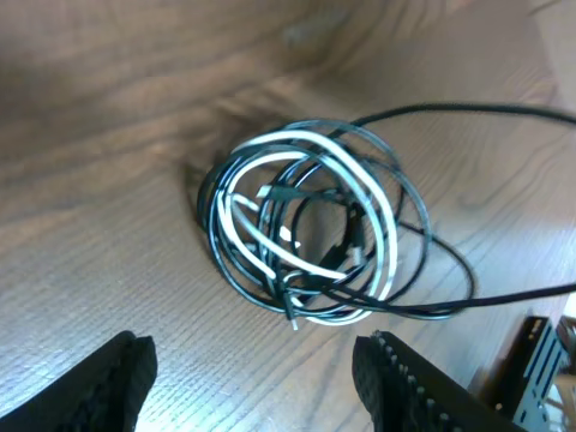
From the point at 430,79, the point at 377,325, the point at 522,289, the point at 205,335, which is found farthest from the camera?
the point at 522,289

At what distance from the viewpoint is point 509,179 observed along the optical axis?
536 mm

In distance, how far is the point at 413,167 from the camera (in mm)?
404

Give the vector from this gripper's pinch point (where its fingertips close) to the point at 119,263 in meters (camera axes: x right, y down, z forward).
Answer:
(-0.088, -0.007, 0.120)

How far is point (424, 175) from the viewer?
1.359 feet

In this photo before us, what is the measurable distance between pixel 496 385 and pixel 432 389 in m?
0.47

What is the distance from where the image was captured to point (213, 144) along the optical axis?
10.31 inches

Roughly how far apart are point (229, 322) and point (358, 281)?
4.39 inches

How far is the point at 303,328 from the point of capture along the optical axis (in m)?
0.29

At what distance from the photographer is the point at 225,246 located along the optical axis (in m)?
0.25

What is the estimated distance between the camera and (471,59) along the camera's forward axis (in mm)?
506

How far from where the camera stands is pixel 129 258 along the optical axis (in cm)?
21.9

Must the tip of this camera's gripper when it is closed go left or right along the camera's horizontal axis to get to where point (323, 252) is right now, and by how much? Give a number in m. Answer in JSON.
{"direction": "right", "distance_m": 0.036}

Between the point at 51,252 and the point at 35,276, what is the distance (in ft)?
0.05

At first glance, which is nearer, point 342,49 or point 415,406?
point 415,406

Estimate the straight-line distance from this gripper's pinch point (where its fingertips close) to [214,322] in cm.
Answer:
16.2

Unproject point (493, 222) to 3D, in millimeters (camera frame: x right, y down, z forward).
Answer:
(251, 8, 497)

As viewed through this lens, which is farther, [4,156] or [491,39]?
[491,39]

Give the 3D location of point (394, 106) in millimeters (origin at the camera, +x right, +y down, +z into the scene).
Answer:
(104, -109, 395)

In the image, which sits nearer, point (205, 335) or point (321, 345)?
point (205, 335)

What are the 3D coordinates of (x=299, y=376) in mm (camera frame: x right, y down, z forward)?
(8, 118, 287)

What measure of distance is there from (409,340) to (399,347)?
310 millimetres

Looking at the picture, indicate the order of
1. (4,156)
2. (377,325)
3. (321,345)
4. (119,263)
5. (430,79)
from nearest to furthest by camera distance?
(4,156) < (119,263) < (321,345) < (377,325) < (430,79)

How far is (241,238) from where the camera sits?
25.9 centimetres

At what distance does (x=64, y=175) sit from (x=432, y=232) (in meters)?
0.34

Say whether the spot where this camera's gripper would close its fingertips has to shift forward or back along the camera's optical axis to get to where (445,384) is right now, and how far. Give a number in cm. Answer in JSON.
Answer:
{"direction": "back", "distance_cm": 2.4}

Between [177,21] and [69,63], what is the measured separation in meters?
0.08
